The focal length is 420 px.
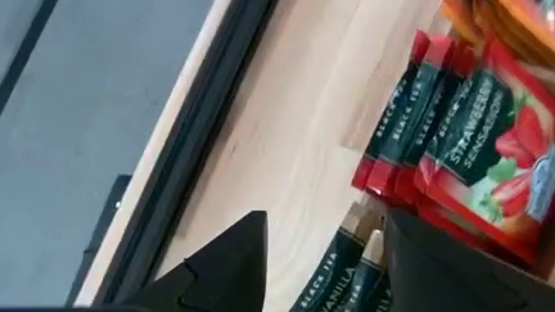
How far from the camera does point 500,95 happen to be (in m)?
0.15

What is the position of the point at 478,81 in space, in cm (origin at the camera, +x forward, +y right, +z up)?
(15.2, 7.5, 2.8)

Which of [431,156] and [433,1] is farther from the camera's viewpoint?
[433,1]

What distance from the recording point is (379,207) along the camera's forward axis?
0.15 meters

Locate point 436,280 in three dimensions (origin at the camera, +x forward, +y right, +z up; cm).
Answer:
(7.4, 2.9, -2.3)

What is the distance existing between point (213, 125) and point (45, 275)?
4.480ft

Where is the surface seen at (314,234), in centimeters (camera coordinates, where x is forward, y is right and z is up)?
(22.4, 2.0, -4.2)

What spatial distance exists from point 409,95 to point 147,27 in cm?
144.0

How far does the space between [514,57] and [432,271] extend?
122mm

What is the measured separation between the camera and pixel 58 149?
1447 millimetres

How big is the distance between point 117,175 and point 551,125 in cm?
132.9

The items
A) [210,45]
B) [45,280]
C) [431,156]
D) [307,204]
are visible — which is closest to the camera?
[431,156]

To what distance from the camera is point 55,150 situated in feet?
4.75

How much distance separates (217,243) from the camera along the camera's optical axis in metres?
0.09

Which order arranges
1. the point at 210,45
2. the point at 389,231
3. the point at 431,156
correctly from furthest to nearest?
1. the point at 210,45
2. the point at 431,156
3. the point at 389,231

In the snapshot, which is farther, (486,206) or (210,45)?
(210,45)

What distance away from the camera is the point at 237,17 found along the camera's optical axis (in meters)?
0.25

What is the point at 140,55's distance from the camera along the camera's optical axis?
1.42 meters

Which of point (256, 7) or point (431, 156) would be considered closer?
point (431, 156)

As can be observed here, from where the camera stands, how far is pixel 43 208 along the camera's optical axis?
1.41 m

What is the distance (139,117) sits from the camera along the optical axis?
1360 millimetres

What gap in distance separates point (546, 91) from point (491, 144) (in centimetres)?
3.8

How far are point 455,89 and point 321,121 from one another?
9.6 cm
